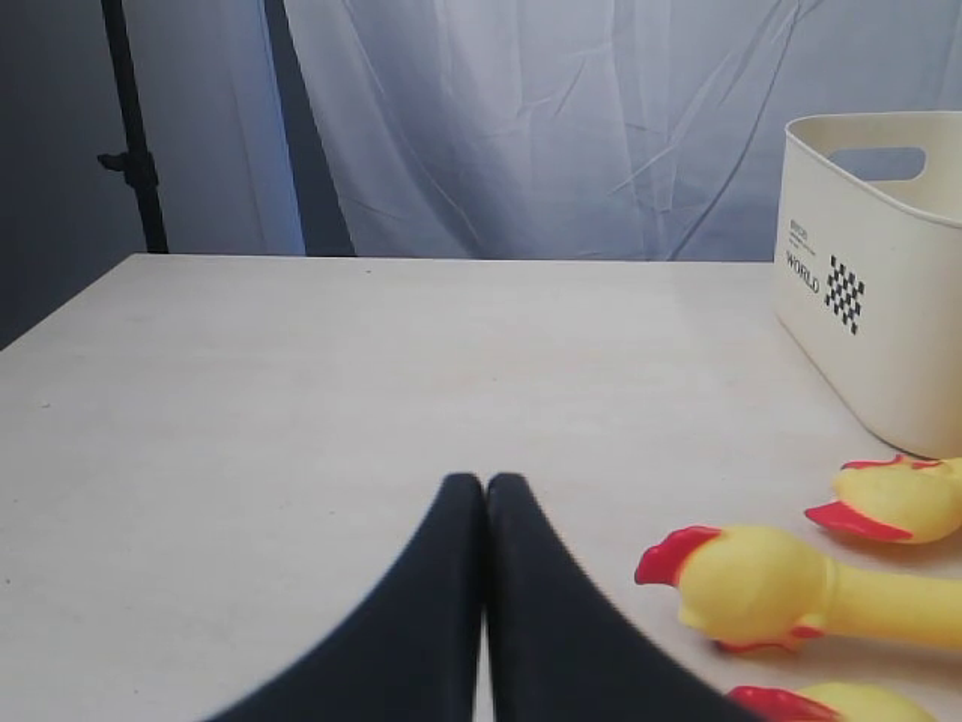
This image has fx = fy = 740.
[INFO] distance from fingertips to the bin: 0.367 m
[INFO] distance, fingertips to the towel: towel not found
